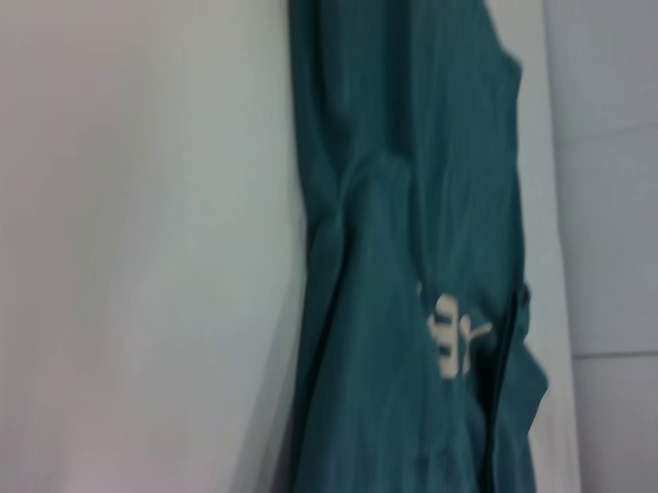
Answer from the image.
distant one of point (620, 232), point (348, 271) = point (620, 232)
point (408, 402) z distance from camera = 35.9 centimetres
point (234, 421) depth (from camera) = 24.0 centimetres
